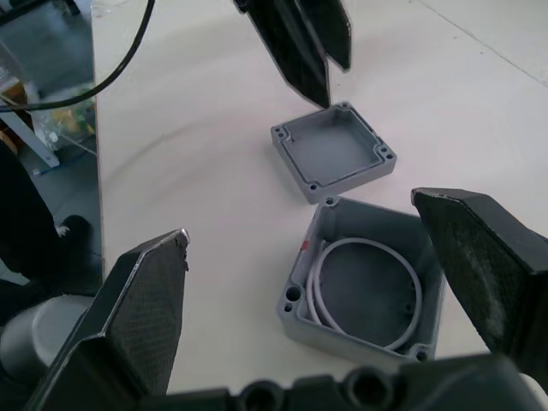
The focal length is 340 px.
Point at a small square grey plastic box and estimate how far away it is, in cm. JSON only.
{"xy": [334, 153], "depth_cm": 26.1}
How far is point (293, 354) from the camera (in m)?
0.178
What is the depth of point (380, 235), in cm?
18.8
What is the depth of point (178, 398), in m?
0.050
